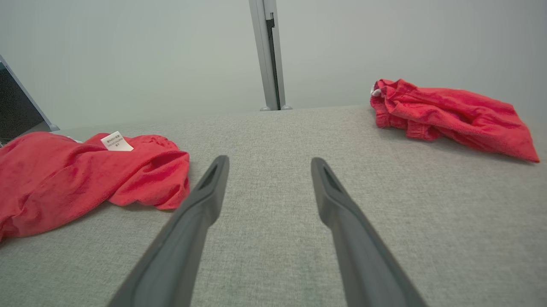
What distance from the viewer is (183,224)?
0.070 metres

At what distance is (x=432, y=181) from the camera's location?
0.647ft

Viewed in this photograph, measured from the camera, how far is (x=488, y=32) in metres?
0.484

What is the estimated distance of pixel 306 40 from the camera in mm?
561

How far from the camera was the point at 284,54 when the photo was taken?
59.1 cm

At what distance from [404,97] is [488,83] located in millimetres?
546

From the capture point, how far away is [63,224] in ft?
0.671

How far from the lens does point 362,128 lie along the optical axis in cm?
28.9

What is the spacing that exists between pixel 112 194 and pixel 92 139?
105 millimetres

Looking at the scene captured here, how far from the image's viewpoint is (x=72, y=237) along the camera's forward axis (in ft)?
0.639

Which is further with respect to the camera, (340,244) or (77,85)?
(77,85)

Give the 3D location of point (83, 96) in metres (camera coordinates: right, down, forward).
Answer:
(-0.723, -0.211, 0.778)

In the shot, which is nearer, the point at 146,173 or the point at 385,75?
the point at 146,173

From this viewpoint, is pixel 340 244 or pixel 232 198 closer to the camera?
pixel 340 244

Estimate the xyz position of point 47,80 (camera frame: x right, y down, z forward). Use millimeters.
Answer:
(-864, -270, 762)

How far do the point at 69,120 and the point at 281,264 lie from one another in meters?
1.144

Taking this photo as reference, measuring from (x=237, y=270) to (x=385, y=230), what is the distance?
0.117 m

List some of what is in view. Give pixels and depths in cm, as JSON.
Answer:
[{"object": "garment", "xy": [85, 174], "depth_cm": 20.4}]
